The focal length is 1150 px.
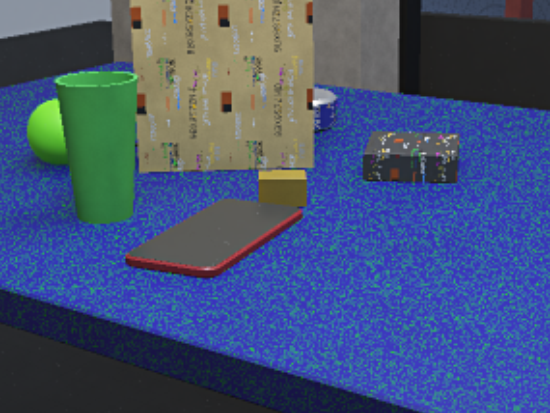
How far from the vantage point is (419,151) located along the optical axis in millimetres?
1033

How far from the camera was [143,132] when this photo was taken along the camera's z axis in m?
1.066

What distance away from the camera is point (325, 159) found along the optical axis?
1.115m

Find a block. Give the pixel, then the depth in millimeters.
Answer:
(282, 188), 961 millimeters

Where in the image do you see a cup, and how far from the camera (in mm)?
(101, 141), 906 mm

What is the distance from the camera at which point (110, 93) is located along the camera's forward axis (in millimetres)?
894

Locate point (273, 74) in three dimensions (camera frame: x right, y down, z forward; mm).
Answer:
(-2, -121, 1056)

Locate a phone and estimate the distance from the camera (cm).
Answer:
(215, 238), 86.6 cm

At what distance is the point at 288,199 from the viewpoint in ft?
3.163

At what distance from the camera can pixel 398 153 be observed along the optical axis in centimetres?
102.8

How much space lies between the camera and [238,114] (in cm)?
106.5

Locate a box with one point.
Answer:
[412,157]

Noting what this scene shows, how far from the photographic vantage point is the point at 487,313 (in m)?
0.739

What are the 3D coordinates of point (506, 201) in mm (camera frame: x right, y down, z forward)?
(194, -4, 971)
